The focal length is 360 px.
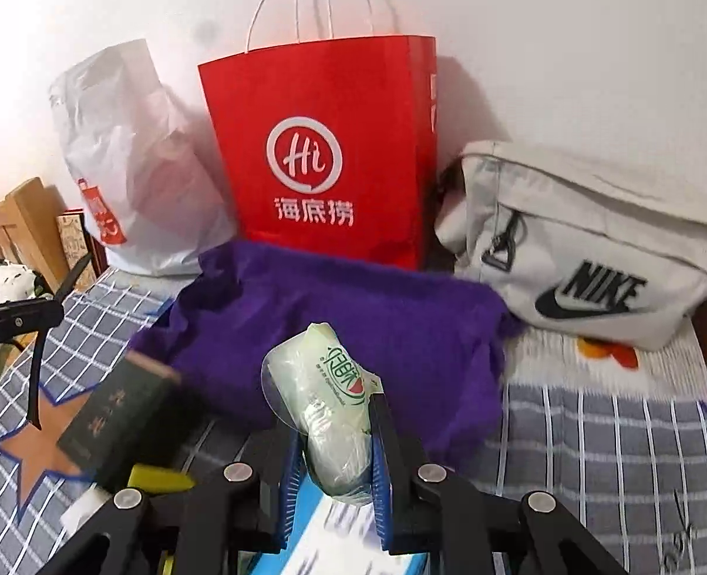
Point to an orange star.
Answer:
[33,453]

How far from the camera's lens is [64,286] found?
19.5 centimetres

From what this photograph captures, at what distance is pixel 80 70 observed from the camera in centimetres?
25.4

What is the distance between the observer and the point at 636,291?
11.08 inches

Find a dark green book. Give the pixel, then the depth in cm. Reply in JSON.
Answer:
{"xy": [117, 417], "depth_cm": 23.1}

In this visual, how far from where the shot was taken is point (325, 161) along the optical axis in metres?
0.349

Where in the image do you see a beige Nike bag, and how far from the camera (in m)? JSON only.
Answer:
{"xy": [591, 246], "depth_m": 0.288}

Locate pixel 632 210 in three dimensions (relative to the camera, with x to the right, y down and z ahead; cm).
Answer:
(27.2, -7.9, 27.0)

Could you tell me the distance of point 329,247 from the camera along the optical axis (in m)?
0.416

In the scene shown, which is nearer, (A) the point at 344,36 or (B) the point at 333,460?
(B) the point at 333,460

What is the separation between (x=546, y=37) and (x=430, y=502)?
1.461 feet

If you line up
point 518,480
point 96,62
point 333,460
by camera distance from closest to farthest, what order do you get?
point 333,460 < point 518,480 < point 96,62

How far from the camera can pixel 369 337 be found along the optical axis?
0.362 metres

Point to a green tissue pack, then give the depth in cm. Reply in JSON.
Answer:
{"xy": [330, 399], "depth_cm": 10.7}

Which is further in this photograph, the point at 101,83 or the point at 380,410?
the point at 101,83

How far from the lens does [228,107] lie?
1.120 ft

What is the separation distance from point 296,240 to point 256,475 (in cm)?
37.3

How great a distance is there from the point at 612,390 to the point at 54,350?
687 millimetres

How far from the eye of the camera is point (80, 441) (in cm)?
21.1

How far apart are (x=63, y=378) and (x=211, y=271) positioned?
24.4 centimetres

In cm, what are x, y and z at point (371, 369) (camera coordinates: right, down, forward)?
(1.8, 7.6, 33.1)
